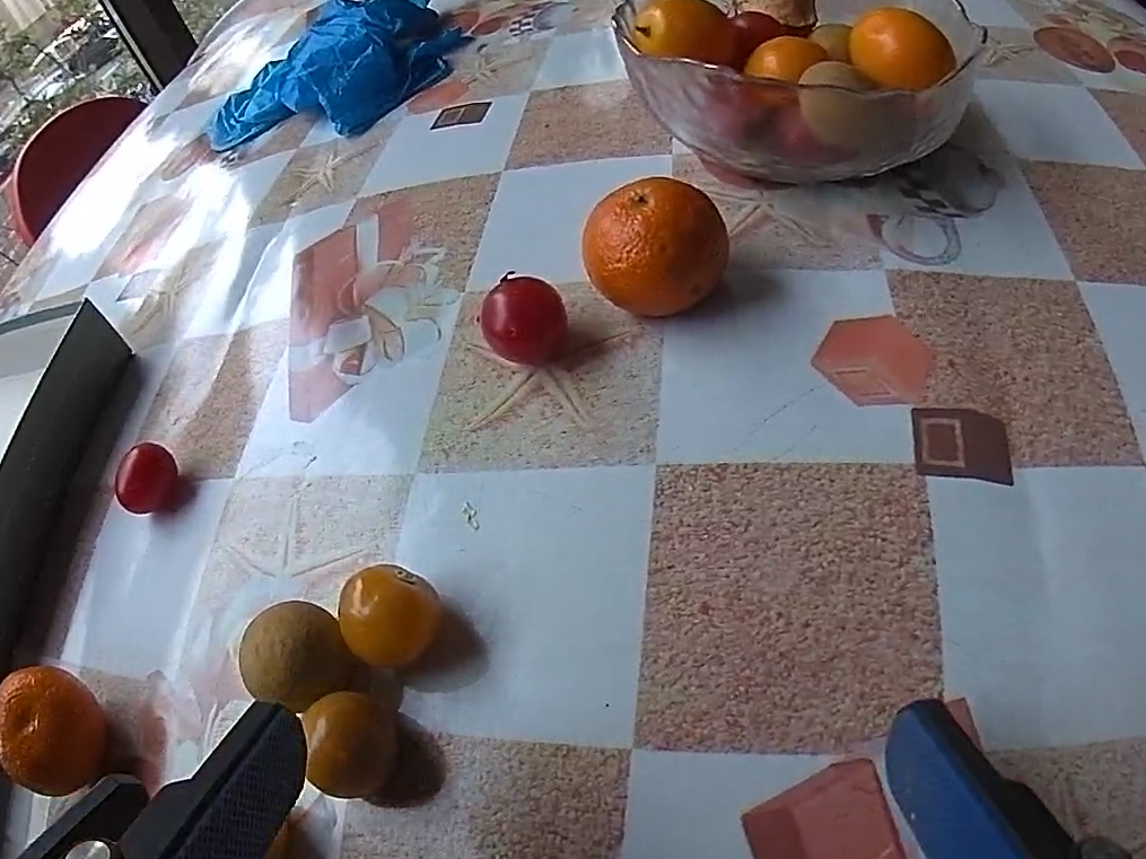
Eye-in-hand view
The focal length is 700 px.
**Would you say the blue cloth located at (369, 53) is closer to the viewer than the red fruit located at (519, 313), or farther from the viewer? Format: JSON**
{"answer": "farther"}

**In the camera image, is the yellow fruit located at (387, 608) up or down from the blue cloth located at (369, 53)? Format: JSON**
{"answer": "down"}

**Which way, left or right, should the tan round fruit located at (294, 659) be dragged across the image to reach the red fruit located at (519, 313)? Format: JSON**
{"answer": "right"}

**Does moving the blue cloth located at (369, 53) to where the tan round fruit located at (294, 659) is mean moving it farther from the camera or closer to the camera? Format: JSON**
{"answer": "closer"}

**Imagine the robot picked up the blue cloth located at (369, 53) and placed it at the yellow fruit located at (387, 608). Would it have moved the object closer to the camera or farther from the camera? Format: JSON**
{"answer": "closer"}

**With an aperture of 9.5 mm, is the gripper too narrow for the red fruit located at (519, 313)? Format: JSON**
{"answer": true}

**Using the tan round fruit located at (294, 659) as the anchor, which vertical direction in the image is the blue cloth located at (369, 53)? Answer up or down. Format: JSON**
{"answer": "up"}

**is the red fruit located at (519, 313) down or up from the tan round fruit located at (294, 659) in the frame
Format: JSON**
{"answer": "up"}

